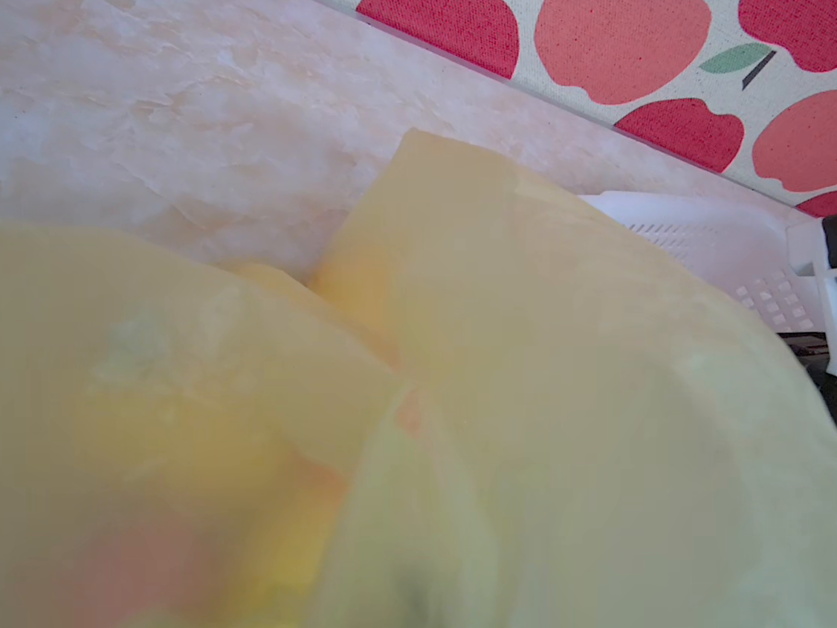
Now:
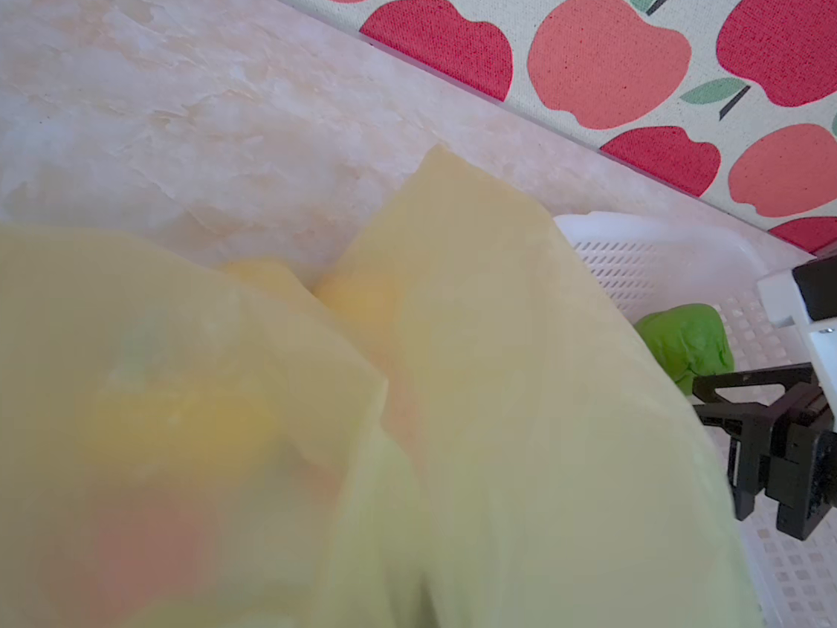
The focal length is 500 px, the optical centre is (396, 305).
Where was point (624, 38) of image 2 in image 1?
[637, 5]
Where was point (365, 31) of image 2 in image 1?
[362, 10]
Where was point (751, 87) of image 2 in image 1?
[776, 52]
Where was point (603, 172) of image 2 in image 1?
[618, 149]
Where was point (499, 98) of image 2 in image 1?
[505, 75]
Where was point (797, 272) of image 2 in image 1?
moved
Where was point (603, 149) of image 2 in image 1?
[618, 126]
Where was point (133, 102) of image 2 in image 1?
[114, 92]
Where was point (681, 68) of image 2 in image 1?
[700, 35]
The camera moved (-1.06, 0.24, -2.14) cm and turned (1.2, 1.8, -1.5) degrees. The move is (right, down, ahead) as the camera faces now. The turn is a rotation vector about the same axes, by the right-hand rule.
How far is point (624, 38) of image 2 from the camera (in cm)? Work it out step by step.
Same point in image 1: (637, 5)
Lens distortion: small, but non-square pixels can throw off triangulation
Depth: about 53.8 cm
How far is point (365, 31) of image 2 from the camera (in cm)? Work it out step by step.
Same point in image 1: (362, 10)
Lens distortion: small, but non-square pixels can throw off triangulation
Depth: about 53.8 cm
